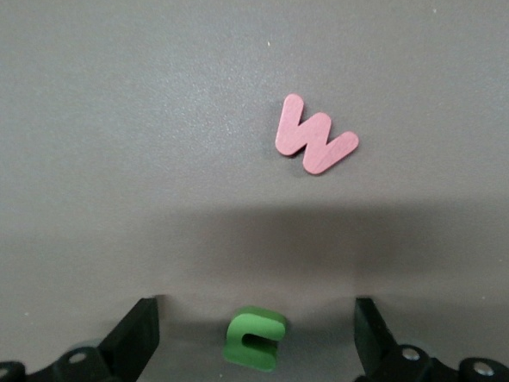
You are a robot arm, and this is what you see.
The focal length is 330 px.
[INFO] the small green foam letter at (x=255, y=329) depth estimate: 142 mm
